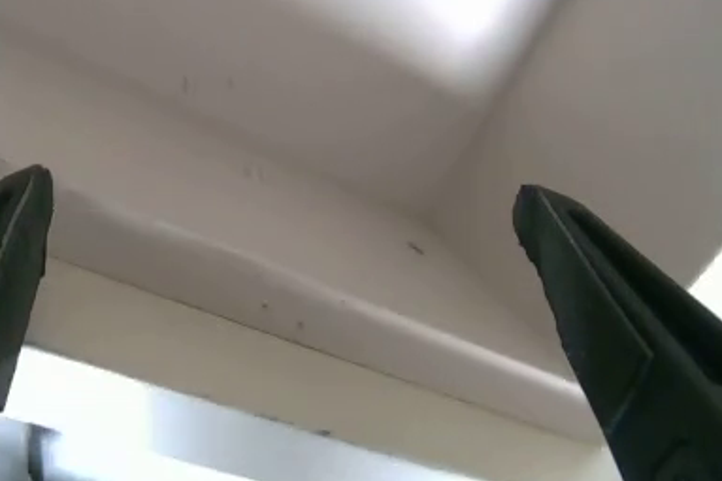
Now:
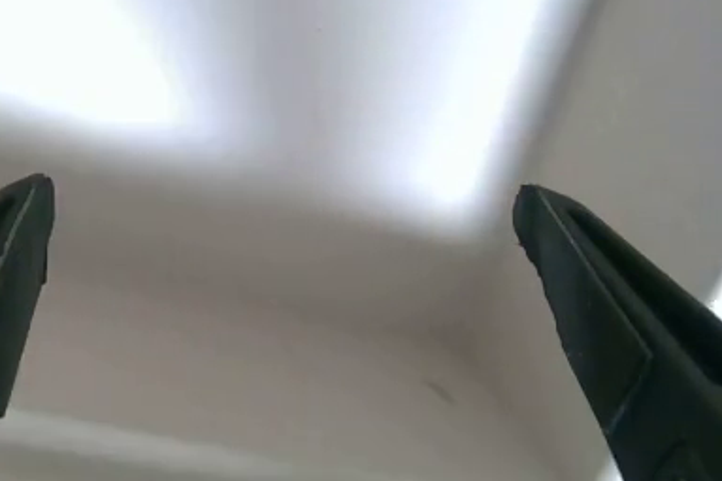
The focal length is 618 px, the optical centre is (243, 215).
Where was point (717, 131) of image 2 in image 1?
[704, 138]
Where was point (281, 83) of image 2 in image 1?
out of view
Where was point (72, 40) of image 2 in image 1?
out of view
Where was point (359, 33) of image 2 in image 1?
out of view
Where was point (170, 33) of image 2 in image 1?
out of view
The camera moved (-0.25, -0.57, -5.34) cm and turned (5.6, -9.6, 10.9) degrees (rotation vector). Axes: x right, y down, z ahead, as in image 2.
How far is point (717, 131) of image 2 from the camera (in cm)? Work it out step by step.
Same point in image 1: (704, 138)
Lens distortion: small
With the camera's turn undone = (704, 138) rotated by (-5.6, 9.6, -10.9) degrees = (858, 83)
Parallax in x = 858 - 717 = 141 px
Pixels from centre = 858 - 243 = 615 px
Depth = (focal length * move right - pixels from centre * move ahead) / parallax = (618 * (-0.25) - 615 * (-5.34)) / 141 = (-154.5 - (-3284.1)) / 141 = 3129.6 / 141 = 22.2 cm
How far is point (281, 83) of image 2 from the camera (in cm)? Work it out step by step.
Same point in image 1: out of view, so can't triangulate
Depth ≈ 31.3 cm
